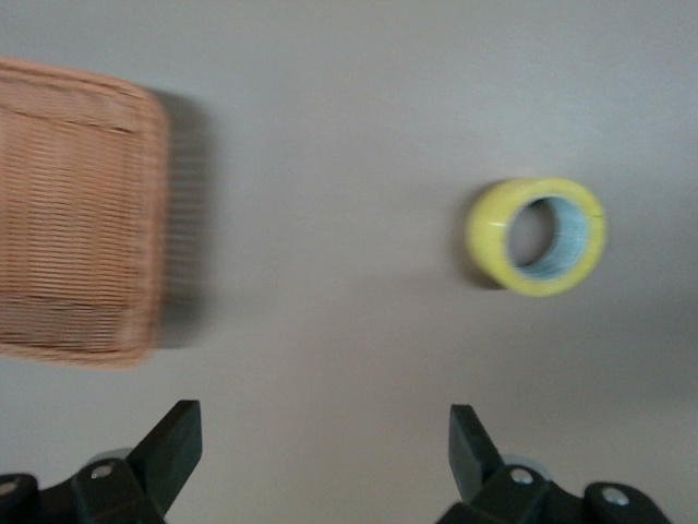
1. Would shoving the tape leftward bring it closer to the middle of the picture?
yes
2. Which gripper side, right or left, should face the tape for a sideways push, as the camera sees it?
right
